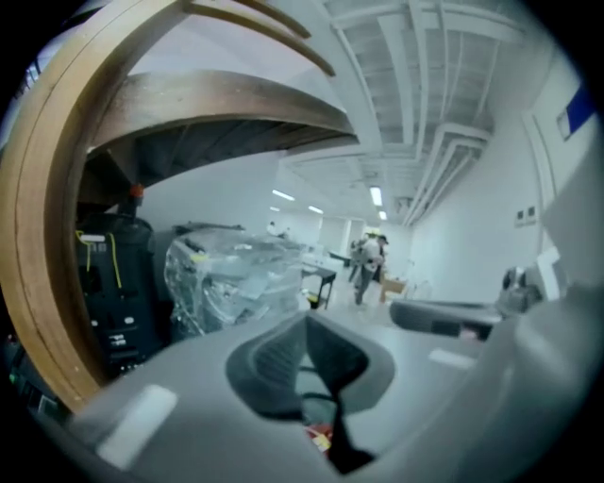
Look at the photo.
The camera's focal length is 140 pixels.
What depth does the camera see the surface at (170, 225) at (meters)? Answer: 1.081 m
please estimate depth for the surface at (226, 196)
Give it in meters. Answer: 1.551 m
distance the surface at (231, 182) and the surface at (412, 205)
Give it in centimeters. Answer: 359.9 cm
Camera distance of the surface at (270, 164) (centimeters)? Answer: 202.0 cm
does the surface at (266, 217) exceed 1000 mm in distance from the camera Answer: yes
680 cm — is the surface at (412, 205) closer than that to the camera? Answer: yes
